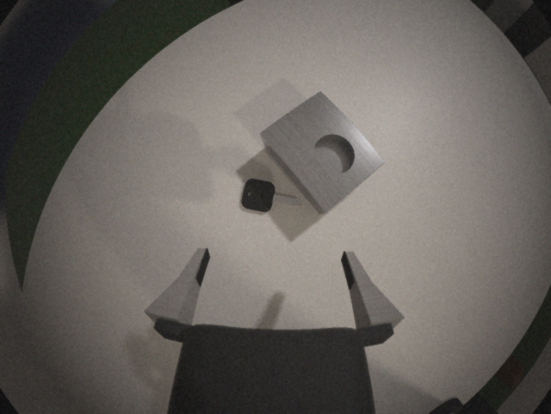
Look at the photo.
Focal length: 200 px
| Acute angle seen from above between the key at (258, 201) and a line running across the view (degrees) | 12 |
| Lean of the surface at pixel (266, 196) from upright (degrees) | 90 |
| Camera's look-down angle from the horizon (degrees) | 84 |
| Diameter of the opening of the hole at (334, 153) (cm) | 3.1 |
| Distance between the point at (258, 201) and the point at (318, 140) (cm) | 7.2 |
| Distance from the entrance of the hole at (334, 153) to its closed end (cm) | 1.1 |
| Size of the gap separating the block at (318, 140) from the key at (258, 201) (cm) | 0.6 |
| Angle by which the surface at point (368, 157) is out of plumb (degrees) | 90 |
